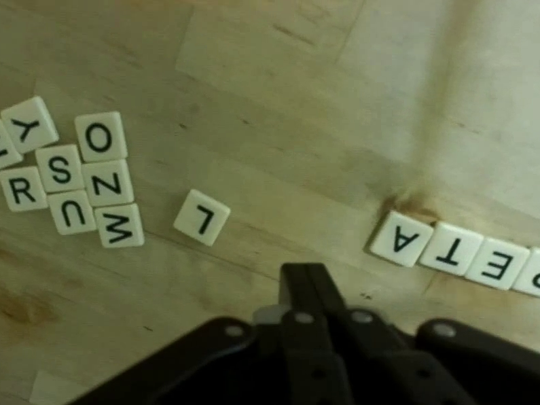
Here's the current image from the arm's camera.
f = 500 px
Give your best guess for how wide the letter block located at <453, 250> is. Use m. 0.018 metres
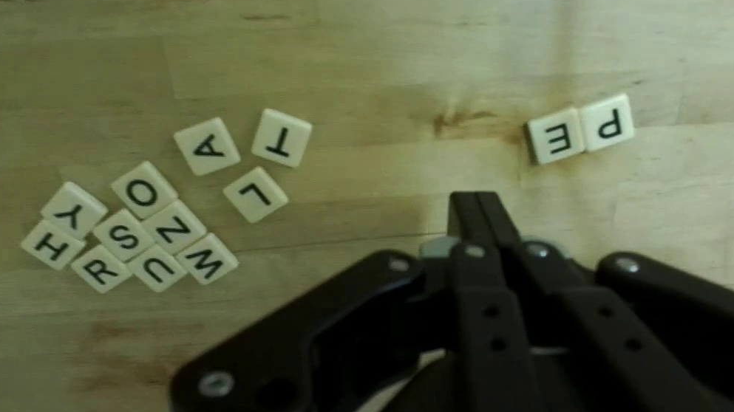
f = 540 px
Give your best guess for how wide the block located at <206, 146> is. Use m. 0.020 metres
